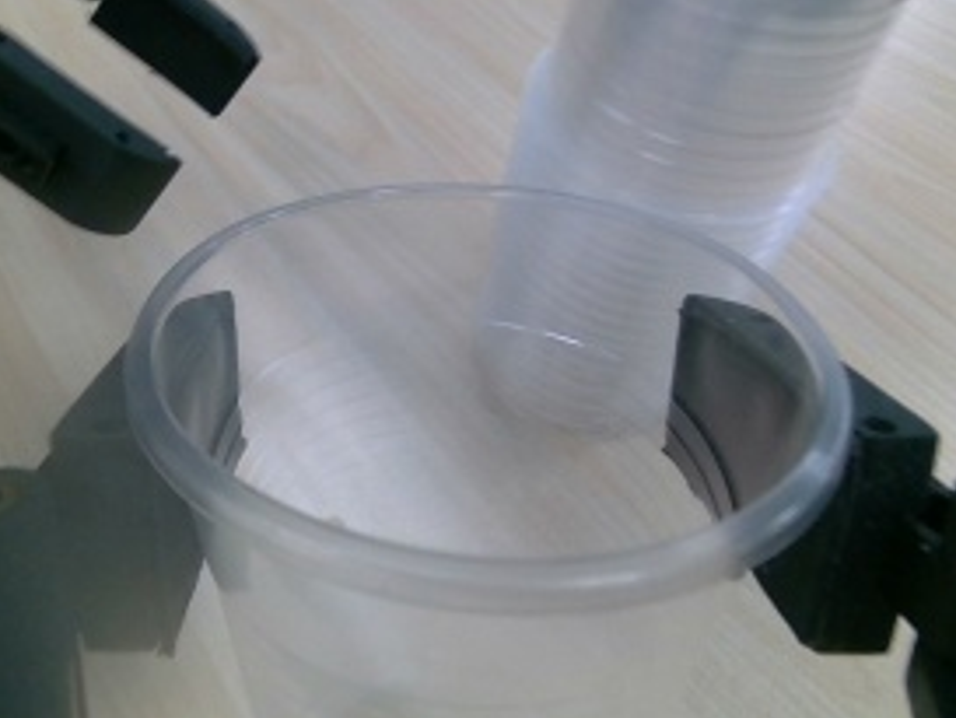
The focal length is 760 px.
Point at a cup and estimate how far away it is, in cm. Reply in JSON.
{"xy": [481, 600], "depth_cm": 6.1}
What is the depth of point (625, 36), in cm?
14.6
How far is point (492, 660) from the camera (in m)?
0.070
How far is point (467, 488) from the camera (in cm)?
21.2
